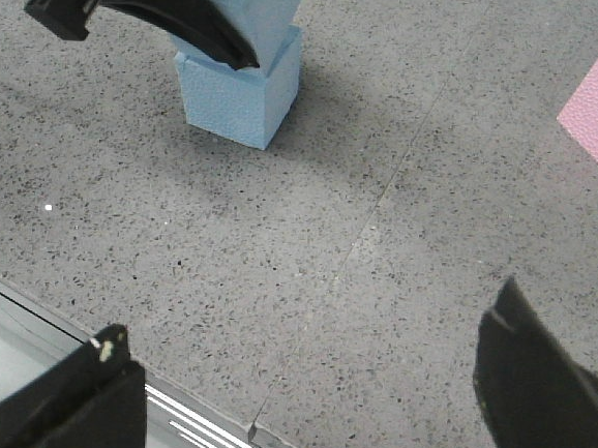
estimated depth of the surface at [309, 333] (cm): 28.7
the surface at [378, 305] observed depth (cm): 29.8
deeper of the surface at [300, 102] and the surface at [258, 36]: surface at [300, 102]
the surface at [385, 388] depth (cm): 27.4
